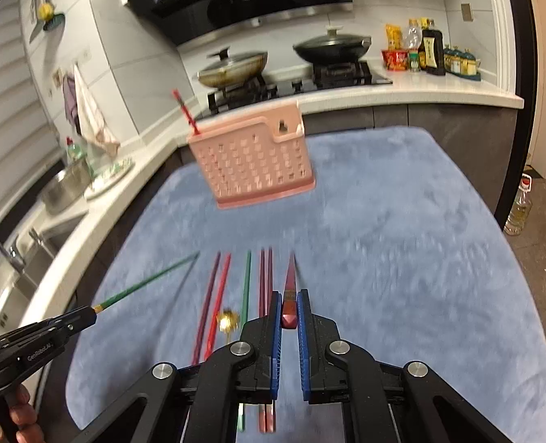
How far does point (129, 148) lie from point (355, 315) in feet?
3.179

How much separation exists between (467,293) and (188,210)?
501mm

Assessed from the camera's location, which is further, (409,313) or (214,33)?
(214,33)

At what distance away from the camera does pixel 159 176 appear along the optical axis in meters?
0.736

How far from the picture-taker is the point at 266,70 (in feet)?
3.742

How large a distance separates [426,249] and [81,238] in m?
0.650

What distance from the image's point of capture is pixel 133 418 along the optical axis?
4.2 centimetres

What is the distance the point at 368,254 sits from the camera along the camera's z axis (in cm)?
29.9

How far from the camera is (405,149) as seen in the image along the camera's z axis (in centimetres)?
45.9

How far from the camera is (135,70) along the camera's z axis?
0.769 metres

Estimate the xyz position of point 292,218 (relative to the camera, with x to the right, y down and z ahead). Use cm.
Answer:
(3.0, -0.5, 39.0)

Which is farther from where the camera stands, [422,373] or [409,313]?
[409,313]

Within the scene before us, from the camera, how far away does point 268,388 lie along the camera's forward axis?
0.191 feet

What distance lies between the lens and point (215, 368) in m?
0.061

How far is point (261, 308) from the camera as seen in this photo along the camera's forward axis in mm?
285

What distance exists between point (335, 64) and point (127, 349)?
1.058 m

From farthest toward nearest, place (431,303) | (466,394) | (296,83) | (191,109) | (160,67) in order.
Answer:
(191,109) > (160,67) > (296,83) > (431,303) > (466,394)

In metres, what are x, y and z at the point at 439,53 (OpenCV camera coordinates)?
(0.670, -0.726, 0.700)

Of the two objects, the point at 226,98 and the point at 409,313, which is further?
the point at 226,98

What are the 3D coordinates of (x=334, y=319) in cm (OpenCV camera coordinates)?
(6.5, 10.5, 25.0)

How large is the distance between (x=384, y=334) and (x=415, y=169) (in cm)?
31.5

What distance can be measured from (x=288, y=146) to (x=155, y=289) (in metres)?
0.309

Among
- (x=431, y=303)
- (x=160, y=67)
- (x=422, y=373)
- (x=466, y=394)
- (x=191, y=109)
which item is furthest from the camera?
(x=191, y=109)
